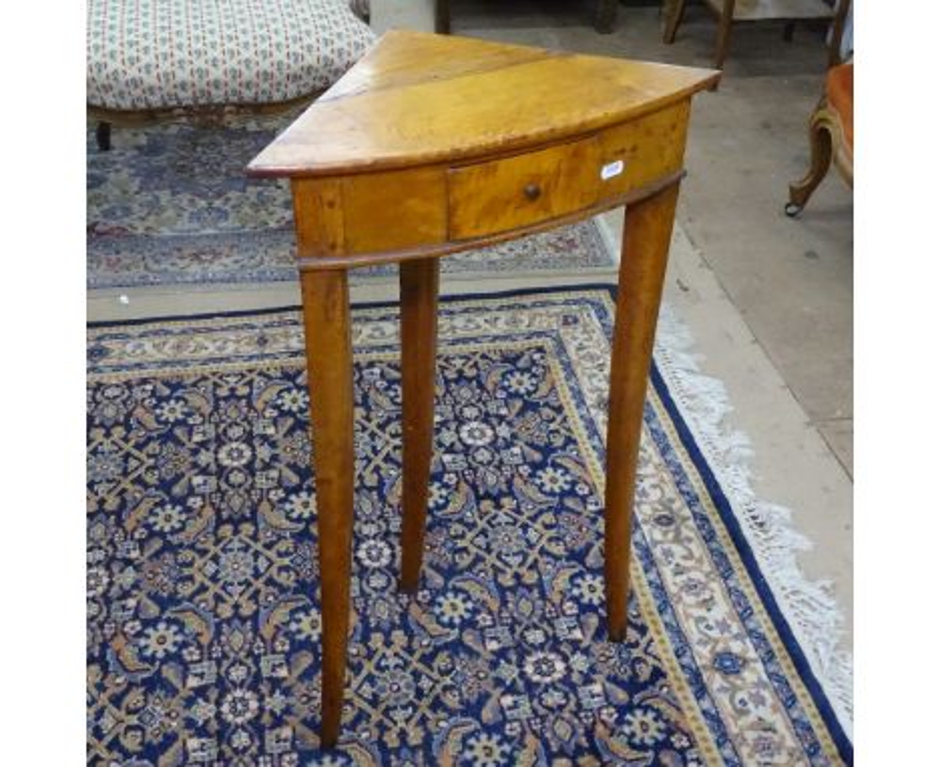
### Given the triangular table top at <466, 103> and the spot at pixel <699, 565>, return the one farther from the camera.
spot at pixel <699, 565>

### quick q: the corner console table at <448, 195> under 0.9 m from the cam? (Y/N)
N

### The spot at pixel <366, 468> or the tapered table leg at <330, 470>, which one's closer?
tapered table leg at <330, 470>

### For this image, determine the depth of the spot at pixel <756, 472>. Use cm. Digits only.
233.4

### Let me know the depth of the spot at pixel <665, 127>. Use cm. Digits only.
164.8

